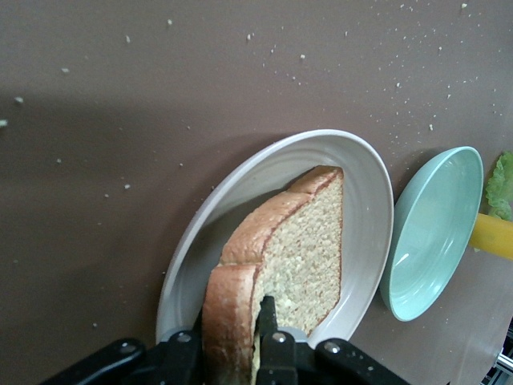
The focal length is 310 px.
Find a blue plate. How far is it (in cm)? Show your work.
Location: (437, 206)
Edge pixels: (407, 320), (452, 149)
Span in pixels = sqrt((452 - 407)^2 + (320 - 149)^2) = 177 px
Real span: about 19.0 cm
Distance from the camera = focal length * real span / span in pixels = 310 * 19.0 / 177 = 33.3 cm
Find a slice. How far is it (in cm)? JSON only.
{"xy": [282, 254], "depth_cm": 16.1}
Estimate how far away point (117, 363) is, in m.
0.101
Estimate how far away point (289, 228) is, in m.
0.161
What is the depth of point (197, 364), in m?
0.107
